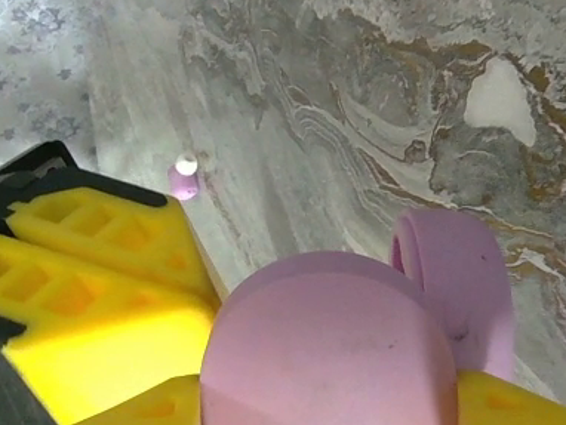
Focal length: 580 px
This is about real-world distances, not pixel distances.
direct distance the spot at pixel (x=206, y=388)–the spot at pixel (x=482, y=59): 9.4 centimeters
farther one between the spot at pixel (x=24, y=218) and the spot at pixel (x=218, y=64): the spot at pixel (x=218, y=64)
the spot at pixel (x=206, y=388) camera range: 8.8 centimeters
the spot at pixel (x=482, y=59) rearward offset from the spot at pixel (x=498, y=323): 2.3 centimeters
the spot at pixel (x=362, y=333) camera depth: 8.2 centimeters
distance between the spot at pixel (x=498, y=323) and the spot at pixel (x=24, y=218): 11.2 centimeters
